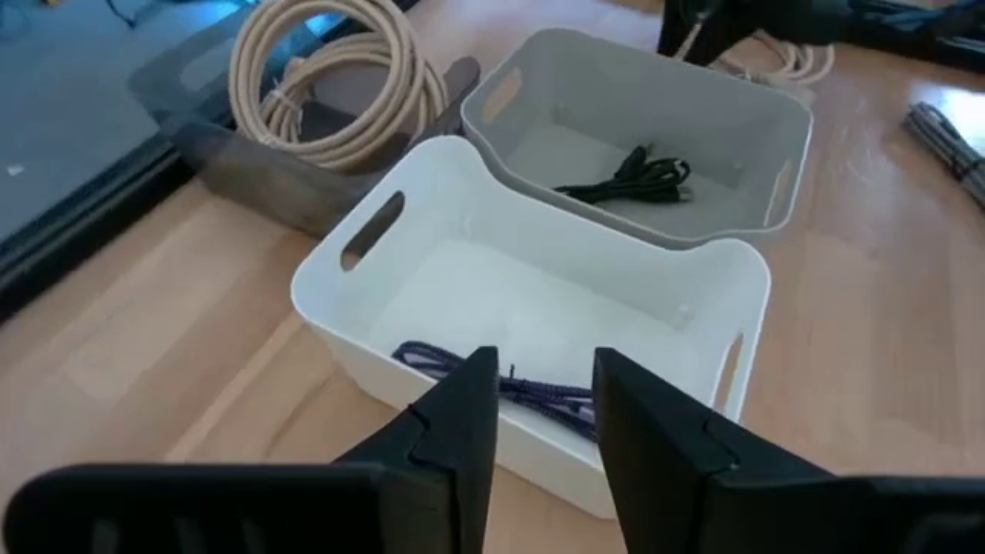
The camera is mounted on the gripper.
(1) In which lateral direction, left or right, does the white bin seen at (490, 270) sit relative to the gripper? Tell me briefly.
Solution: I'd say left.
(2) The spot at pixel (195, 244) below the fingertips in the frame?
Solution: No.
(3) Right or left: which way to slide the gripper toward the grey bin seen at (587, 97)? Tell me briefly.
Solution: That's right.
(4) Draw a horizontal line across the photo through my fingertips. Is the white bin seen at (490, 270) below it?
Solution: No.
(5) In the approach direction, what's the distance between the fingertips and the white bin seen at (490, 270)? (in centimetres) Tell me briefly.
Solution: 21.3 centimetres ahead.
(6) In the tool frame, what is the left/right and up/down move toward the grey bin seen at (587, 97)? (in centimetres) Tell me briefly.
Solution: Go 6.0 centimetres right and 5.8 centimetres up.
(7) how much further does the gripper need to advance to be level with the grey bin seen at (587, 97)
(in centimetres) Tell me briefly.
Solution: Something like 32.4 centimetres.
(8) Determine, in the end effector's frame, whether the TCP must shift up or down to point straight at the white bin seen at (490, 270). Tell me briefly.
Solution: Shift down.
